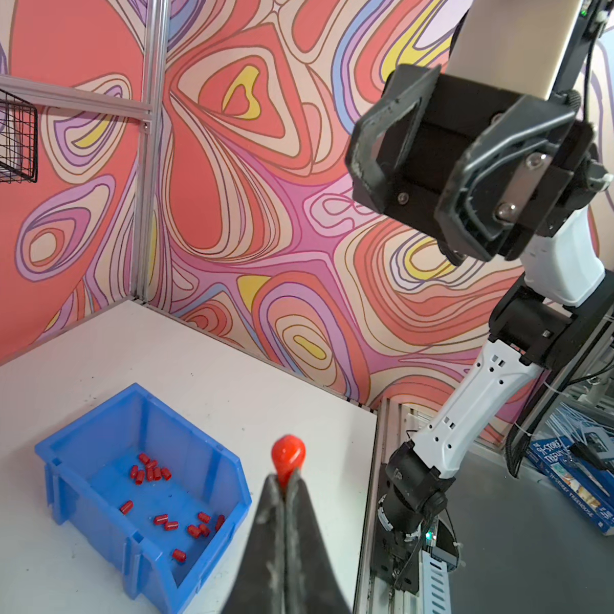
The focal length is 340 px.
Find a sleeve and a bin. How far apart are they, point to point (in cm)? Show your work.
Sleeve: at (288, 457), depth ~ 9.6 cm
Bin: at (90, 516), depth ~ 41.5 cm
Difference across the image ~ 30.7 cm
Depth difference = 41.5 - 9.6 = 31.9 cm
Total distance = sqrt(difference across the image**2 + depth difference**2) = sqrt(30.7**2 + 31.9**2) = 44.3 cm
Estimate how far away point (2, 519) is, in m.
0.446
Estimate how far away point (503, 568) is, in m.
0.560
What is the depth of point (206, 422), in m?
0.660
